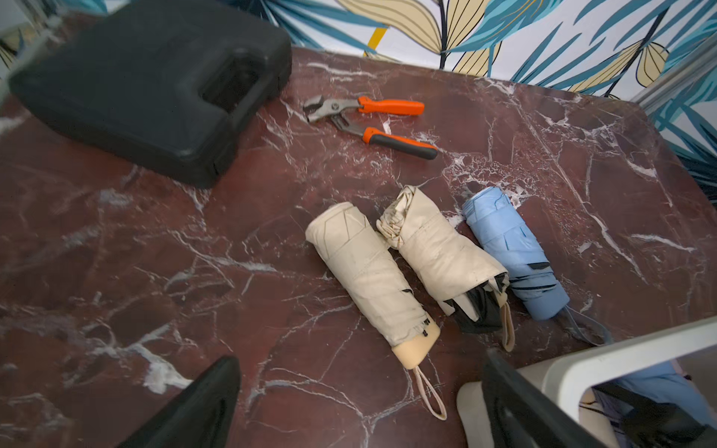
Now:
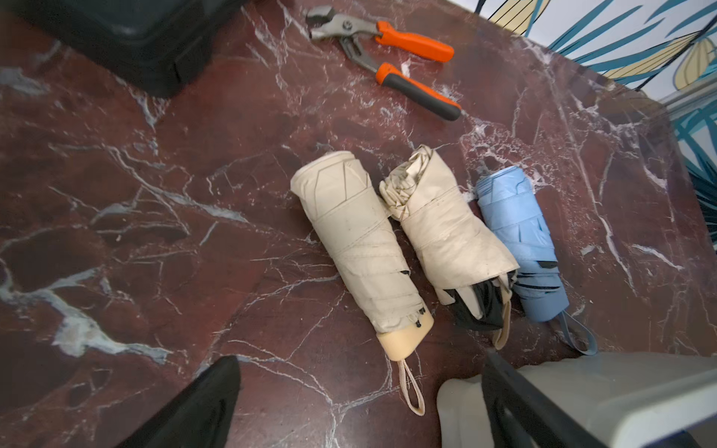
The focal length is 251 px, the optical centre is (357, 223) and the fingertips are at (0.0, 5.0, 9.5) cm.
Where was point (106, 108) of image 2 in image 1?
[168, 204]
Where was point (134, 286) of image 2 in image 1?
[196, 333]
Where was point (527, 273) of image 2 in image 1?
[521, 276]
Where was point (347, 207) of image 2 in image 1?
[350, 245]
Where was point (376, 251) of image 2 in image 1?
[379, 276]
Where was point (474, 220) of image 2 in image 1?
[459, 238]
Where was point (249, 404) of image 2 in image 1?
[292, 423]
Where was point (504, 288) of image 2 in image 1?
[496, 291]
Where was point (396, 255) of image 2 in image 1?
[396, 277]
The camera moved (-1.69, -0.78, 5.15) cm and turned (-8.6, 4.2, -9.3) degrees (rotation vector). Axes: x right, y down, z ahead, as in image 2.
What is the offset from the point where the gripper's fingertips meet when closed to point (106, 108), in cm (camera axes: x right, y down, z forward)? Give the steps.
Same point in image 1: (168, 204)
Lens distortion: small
Without the rotation = (168, 204) rotated by (8.6, -4.2, 9.3) degrees = (140, 128)
Parallax in x = 140 − 106 = 34 px
Pixels from centre = 140 − 357 = -217 px
Depth = (focal length × move right − pixels from centre × move ahead) / parallax = (251 × (-1.69) − (-217) × 5.15) / 34 = (-424.19 − (-1117.55)) / 34 = 693.36 / 34 = 20.4 cm
Right of the camera ≈ -20.5 cm
Down from the camera ≈ -8.8 cm
Offset = (right, down, depth) − fingertips = (-20.5, -8.8, 20.4) − (0.0, 5.0, 9.5) = (-20.5, -13.8, 10.9) cm
Between the fingers? no
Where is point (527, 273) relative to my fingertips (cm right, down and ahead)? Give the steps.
Same point in image 1: (521, 276)
Lens distortion: small
Without the rotation = (521, 276) rotated by (8.6, -4.2, 9.3) degrees = (485, 259)
Parallax in x = 485 − 527 = -42 px
Pixels from centre = 485 − 357 = 128 px
Depth = (focal length × move right − pixels from centre × move ahead) / parallax = (251 × (-1.69) − 128 × 5.15) / (-42) = (-424.19 − 659.2) / (-42) = -1083.39 / (-42) = 25.8 cm
Right of the camera ≈ 17.4 cm
Down from the camera ≈ 4.8 cm
Offset = (right, down, depth) − fingertips = (17.4, 4.8, 25.8) − (0.0, 5.0, 9.5) = (17.4, -0.2, 16.3) cm
Between the fingers? no
